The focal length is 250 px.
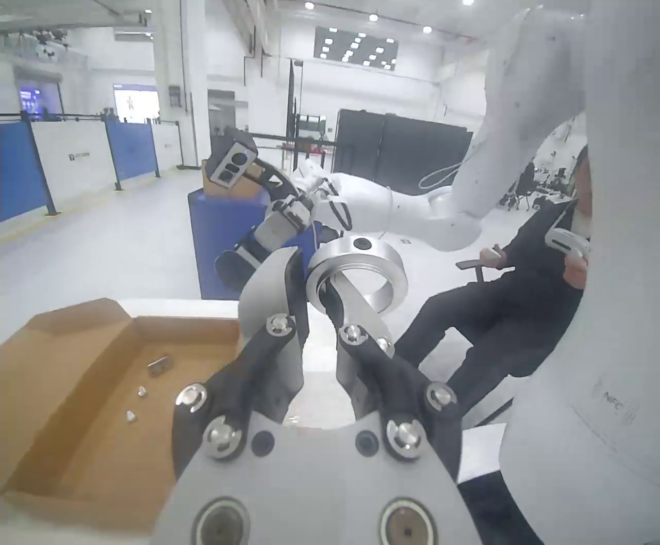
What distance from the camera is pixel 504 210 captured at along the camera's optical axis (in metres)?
5.51

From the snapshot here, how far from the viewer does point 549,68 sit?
0.23 m

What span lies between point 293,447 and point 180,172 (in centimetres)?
643.7

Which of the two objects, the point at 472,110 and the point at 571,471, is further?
the point at 472,110

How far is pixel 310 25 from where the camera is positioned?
5484 millimetres

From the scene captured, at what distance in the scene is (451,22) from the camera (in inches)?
198.49

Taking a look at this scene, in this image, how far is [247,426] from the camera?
0.06 m

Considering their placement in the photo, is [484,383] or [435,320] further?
[435,320]

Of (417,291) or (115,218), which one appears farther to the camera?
(115,218)

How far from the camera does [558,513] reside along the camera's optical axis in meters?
0.21

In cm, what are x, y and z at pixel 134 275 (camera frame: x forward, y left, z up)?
(194.6, 150.4, -3.3)

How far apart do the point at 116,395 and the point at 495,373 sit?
1.11 m

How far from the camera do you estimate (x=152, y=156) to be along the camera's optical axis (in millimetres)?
4599

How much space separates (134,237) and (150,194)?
6.106 feet

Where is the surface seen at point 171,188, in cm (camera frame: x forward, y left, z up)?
(434.8, 267.3, 150.2)

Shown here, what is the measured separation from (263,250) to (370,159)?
12.968 ft

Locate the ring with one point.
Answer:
(360, 257)

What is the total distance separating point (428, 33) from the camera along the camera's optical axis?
5524 mm
